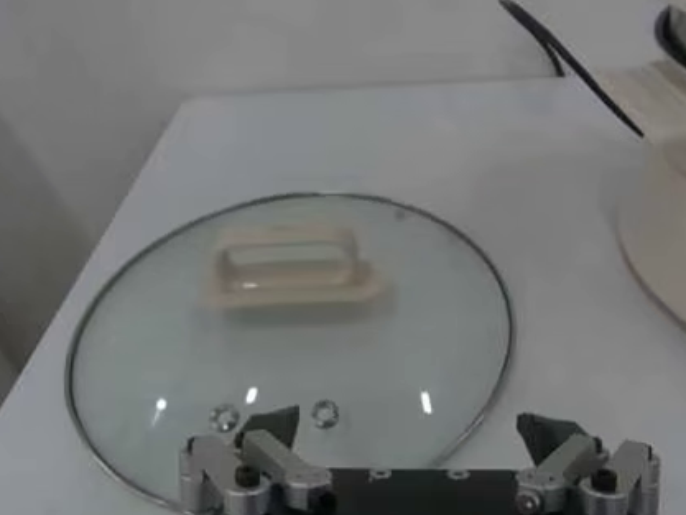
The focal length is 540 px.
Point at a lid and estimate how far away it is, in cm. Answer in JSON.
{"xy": [321, 303], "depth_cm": 34.6}
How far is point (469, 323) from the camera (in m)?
0.330
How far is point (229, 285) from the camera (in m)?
0.322
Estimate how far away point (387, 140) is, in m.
0.520
